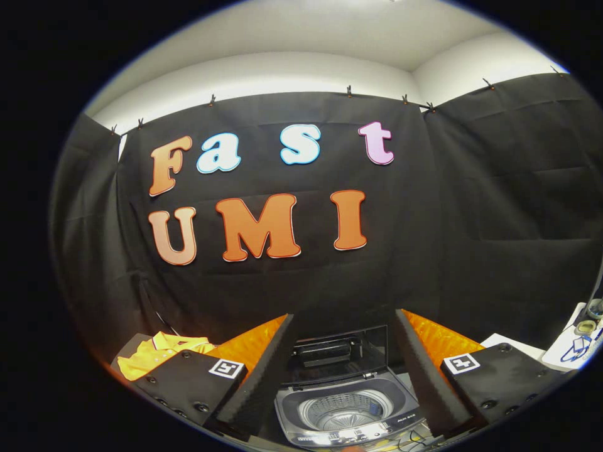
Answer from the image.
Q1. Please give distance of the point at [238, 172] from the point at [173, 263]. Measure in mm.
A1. 641 millimetres

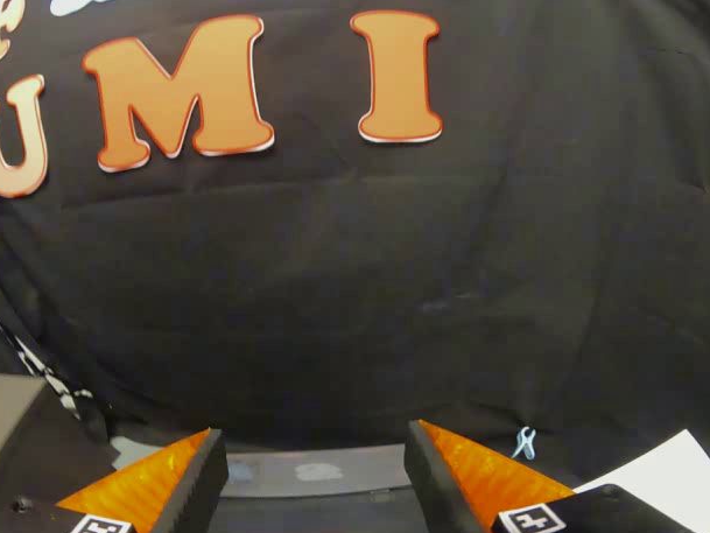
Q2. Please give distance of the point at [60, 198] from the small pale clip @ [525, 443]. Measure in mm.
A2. 1567 millimetres

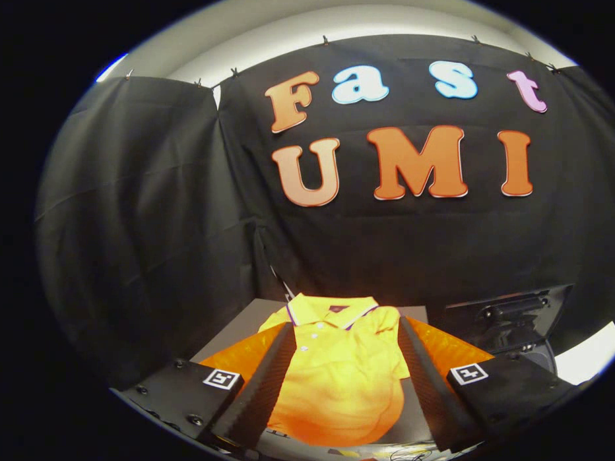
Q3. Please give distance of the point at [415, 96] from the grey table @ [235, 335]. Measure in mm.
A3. 1031 millimetres

